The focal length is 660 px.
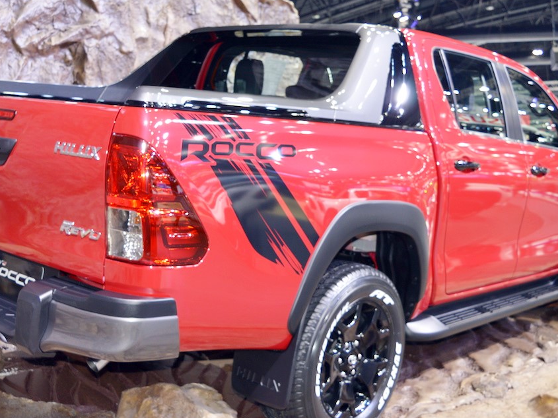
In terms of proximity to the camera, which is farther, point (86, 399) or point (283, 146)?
point (86, 399)

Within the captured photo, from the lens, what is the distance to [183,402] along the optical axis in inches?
99.8

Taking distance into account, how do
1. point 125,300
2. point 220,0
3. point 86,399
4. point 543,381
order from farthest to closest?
point 220,0
point 543,381
point 86,399
point 125,300

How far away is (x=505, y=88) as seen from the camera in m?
3.59

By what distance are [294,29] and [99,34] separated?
436 centimetres

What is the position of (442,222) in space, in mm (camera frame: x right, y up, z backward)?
(716, -59, -2935)

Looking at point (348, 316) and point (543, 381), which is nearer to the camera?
point (348, 316)

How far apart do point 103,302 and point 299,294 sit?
72cm

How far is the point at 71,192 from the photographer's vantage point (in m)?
2.04

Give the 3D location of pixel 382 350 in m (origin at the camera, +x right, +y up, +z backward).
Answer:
(0.44, -0.60, -2.83)

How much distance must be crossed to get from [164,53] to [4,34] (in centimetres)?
329

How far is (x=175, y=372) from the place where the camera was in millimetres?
3340

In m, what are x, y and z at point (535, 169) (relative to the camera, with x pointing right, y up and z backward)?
(1.38, 0.21, -3.60)

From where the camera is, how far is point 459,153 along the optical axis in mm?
3019

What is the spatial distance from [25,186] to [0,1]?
184 inches

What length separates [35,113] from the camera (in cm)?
218

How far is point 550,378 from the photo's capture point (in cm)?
364

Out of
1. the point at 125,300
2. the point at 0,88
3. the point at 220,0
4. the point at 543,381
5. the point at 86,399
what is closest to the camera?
the point at 125,300

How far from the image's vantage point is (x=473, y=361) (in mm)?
3876

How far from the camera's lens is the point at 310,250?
91.4 inches

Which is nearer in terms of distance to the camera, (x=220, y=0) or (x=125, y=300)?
(x=125, y=300)

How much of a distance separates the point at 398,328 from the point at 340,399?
16.2 inches

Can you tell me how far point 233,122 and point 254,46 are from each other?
1360mm
